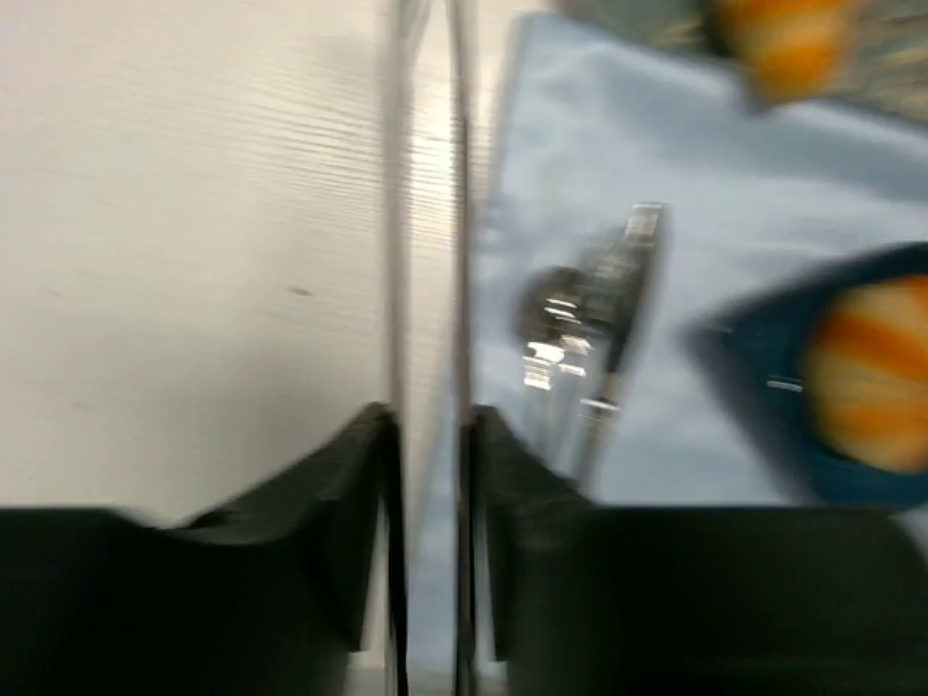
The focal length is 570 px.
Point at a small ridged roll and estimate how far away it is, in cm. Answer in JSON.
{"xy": [867, 348], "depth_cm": 29.4}
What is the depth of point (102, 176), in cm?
25.9
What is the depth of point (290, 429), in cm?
29.2
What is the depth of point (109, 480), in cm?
28.1
